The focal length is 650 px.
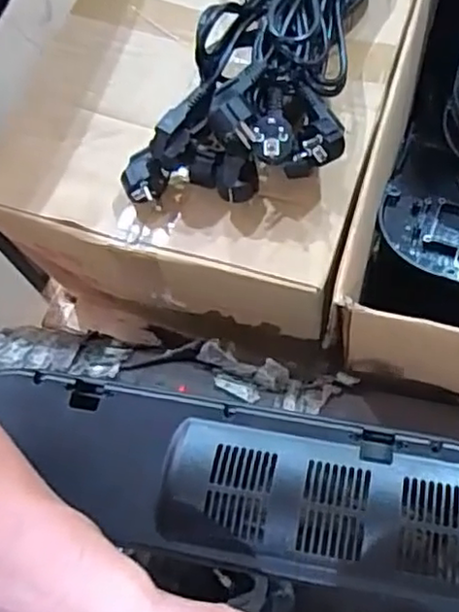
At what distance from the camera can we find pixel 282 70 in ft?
1.75

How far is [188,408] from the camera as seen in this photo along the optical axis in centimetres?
53.1

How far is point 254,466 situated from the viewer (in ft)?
1.65

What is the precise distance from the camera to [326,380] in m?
0.57

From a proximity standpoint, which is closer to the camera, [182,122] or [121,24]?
[182,122]

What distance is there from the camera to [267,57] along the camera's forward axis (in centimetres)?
53.0

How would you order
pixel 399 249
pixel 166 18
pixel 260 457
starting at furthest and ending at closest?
1. pixel 166 18
2. pixel 399 249
3. pixel 260 457

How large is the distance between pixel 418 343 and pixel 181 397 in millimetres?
195

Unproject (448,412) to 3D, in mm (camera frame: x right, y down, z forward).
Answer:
(192, 91, 557)

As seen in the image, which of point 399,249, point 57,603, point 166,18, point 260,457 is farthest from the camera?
point 166,18

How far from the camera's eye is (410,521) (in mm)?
469

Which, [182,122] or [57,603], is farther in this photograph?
[182,122]

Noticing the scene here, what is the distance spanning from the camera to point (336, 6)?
56.2cm

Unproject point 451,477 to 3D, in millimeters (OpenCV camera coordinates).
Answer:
(164, 124, 474)

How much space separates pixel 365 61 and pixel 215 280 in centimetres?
25.4

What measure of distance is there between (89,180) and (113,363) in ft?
0.55

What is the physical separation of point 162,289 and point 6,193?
16.6 cm

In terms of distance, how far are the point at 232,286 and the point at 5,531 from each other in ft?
0.84

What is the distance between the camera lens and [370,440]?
503 millimetres

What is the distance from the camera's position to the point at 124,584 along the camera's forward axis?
40.9 cm

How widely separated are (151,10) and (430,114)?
31.6 centimetres

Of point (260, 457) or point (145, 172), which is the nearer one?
point (260, 457)

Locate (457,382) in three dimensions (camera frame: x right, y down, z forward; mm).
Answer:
(202, 66, 561)
